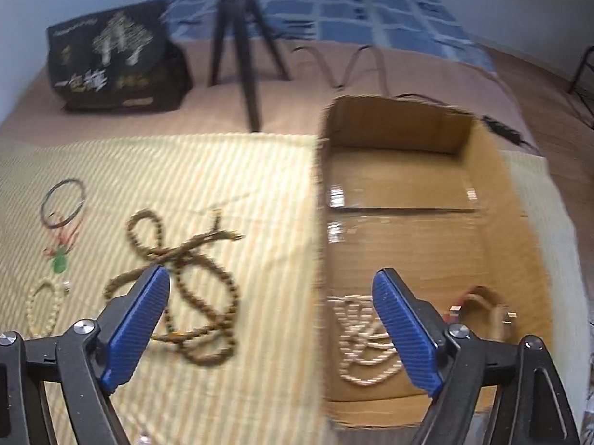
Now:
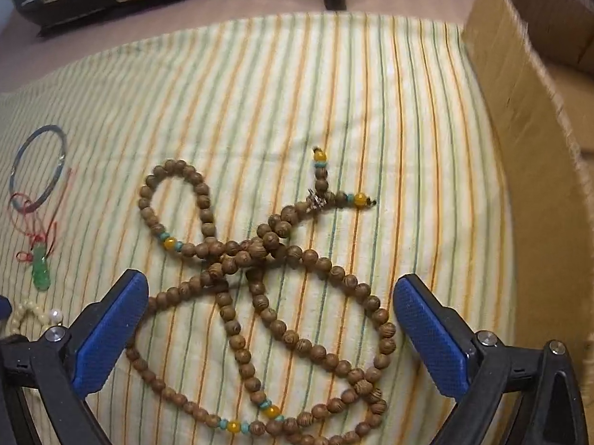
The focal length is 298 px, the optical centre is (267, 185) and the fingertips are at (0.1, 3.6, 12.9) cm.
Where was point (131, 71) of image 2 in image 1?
[129, 156]
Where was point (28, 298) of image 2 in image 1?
[46, 276]
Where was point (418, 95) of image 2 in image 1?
[280, 183]
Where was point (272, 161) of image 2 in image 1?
[195, 214]
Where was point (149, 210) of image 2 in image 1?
[131, 232]
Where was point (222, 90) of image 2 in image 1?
[178, 175]
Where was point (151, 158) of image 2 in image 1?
[135, 207]
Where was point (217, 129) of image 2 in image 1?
[172, 196]
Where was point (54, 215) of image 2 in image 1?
[74, 231]
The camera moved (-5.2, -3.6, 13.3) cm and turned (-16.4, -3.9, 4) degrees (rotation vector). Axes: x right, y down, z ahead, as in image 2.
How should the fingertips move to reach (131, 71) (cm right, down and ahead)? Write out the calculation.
Match in image 1: (129, 156)
Lens distortion: too large to triangulate
Estimated depth: about 18.4 cm
Right of the camera: about -9.6 cm
Down from the camera: about -8.1 cm
Offset = (right, down, depth) - fingertips = (-9.6, -8.1, 18.4) - (0.1, 3.6, 12.9) = (-9.7, -11.7, 5.5) cm
Between the fingers? no
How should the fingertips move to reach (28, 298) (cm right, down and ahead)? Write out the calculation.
Match in image 1: (46, 276)
Lens distortion: large, but it has little effect on this depth
Corrected for the turn = (46, 276) rotated by (16.4, 3.9, -4) degrees = (89, 199)
Shift in y = 199 - 298 = -99 px
Pixels from centre = 199 - 185 = 14 px
Depth = (focal length * move down - pixels from centre * move ahead) / shift = (298 * (-3.6) - 14 * 13.3) / (-99) = (-1072.8 - 186.2) / (-99) = -1259 / (-99) = 12.7 cm
Right of the camera: about -14.6 cm
Down from the camera: about 6.8 cm
Offset = (right, down, depth) - fingertips = (-14.6, 6.8, 12.7) - (0.1, 3.6, 12.9) = (-14.7, 3.2, -0.2) cm
Between the fingers? no
